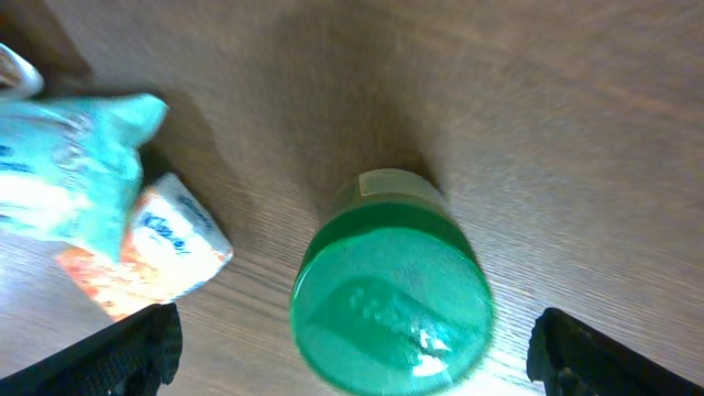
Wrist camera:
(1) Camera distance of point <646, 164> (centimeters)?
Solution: 17 centimeters
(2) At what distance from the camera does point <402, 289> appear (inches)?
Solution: 4 inches
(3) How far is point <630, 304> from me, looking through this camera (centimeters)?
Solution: 19 centimeters
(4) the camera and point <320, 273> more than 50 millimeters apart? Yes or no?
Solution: yes
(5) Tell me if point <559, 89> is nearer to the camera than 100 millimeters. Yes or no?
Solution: no
